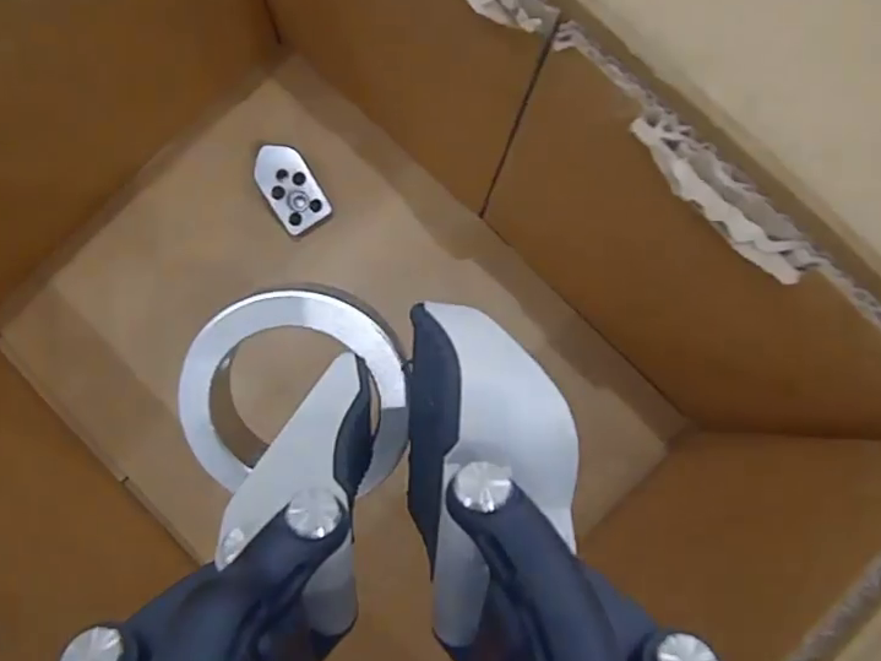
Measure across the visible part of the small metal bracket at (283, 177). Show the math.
Physical size ≈ 4.6 cm
Endpoints: (264, 144), (312, 227)
Apparent size = √((312 - 264)² + (227 - 144)²) = 96 px
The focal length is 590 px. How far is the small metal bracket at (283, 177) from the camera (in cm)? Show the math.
Depth = focal length · physical size / apparent size = 590 · 4.6 / 96 = 28.3 cm
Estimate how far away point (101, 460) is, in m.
0.291
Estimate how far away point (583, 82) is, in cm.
15.3
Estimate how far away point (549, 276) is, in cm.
28.3
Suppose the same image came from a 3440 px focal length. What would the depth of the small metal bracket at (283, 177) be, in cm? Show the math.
Depth = focal length · physical size / apparent size = 3440 · 4.6 / 96 = 164.8 cm
